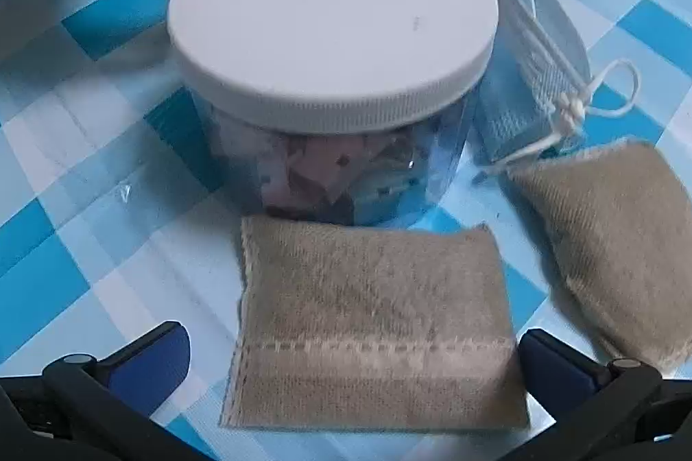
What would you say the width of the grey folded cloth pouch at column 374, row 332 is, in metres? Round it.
~0.08 metres
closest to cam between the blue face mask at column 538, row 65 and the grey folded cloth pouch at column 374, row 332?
the grey folded cloth pouch
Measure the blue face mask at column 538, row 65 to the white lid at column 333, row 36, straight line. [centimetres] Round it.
~8 centimetres
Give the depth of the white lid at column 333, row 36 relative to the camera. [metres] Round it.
~0.12 metres
